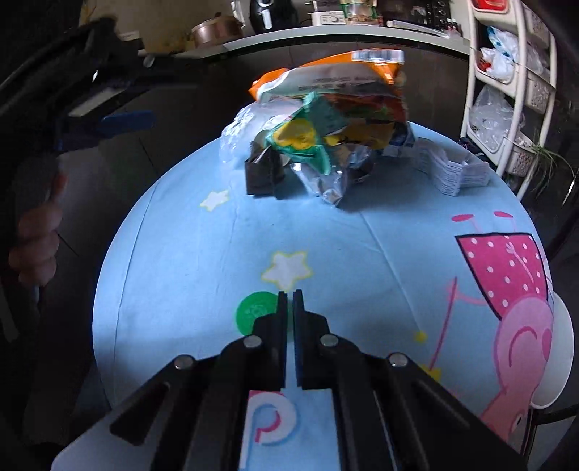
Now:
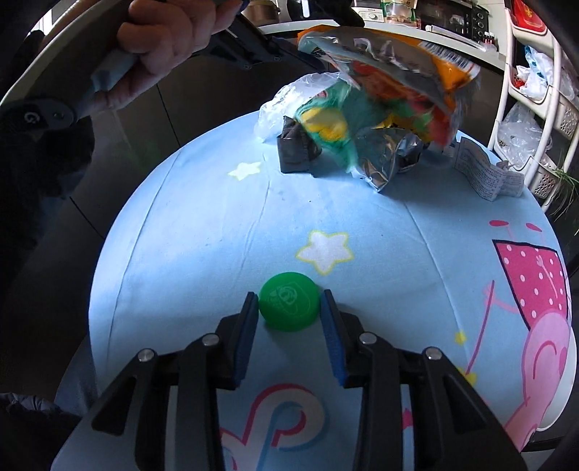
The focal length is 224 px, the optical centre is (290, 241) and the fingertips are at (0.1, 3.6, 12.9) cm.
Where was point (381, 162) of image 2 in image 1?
[334, 178]
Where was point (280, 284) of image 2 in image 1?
[253, 302]
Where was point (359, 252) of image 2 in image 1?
[317, 267]
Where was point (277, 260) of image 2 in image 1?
[246, 282]
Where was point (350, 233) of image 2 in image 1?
[308, 250]
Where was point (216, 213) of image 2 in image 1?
[192, 245]
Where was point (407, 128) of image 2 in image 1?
[359, 139]
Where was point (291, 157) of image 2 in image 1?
[256, 181]
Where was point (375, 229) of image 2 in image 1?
[333, 243]
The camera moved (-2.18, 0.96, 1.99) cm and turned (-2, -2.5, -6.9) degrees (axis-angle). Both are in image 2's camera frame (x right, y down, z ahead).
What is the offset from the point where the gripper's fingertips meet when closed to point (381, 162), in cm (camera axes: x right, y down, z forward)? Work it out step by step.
Match in image 1: (334, 178)
Lens distortion: too large to triangulate
Estimated depth ≈ 16.3 cm
Right of the camera ≈ 7.4 cm
Down from the camera ≈ -6.4 cm
From the fingertips = (right, down, depth) - fingertips = (7.4, -6.4, 16.3) - (0.1, 3.6, 12.9) = (7.3, -10.0, 3.4) cm
Between the fingers? no
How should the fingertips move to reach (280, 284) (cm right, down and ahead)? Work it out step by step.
Match in image 1: (253, 302)
Lens distortion: too large to triangulate
Estimated depth ≈ 12.7 cm
Right of the camera = (x - centre x) × depth / focal length = (280 - 290) × 12.7 / 224 = -0.6 cm
Down from the camera = (y - centre y) × depth / focal length = (284 - 241) × 12.7 / 224 = 2.4 cm
From the fingertips = (right, down, depth) - fingertips = (-0.6, 2.4, 12.7) - (0.1, 3.6, 12.9) = (-0.7, -1.2, -0.2) cm
Between the fingers? maybe
